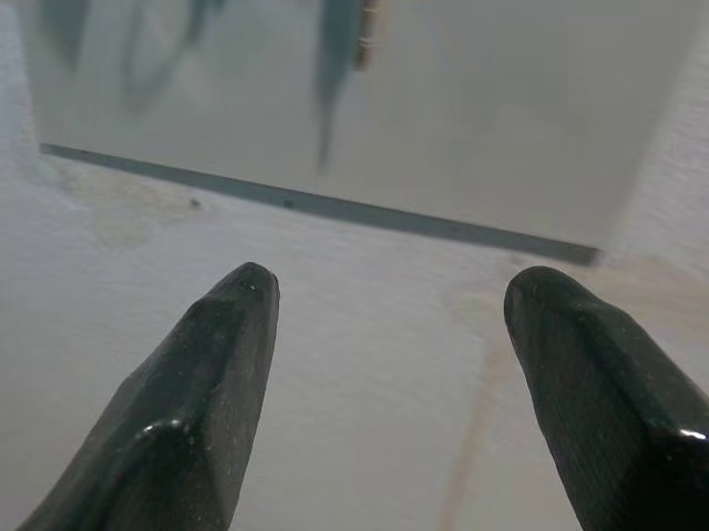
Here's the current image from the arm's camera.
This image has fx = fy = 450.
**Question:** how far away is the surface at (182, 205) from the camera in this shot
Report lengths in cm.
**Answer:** 23.7

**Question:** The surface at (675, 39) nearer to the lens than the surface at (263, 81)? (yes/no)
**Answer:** yes

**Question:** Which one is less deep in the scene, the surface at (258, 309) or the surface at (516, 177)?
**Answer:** surface at (258, 309)

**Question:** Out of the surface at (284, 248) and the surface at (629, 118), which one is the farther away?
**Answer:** surface at (284, 248)

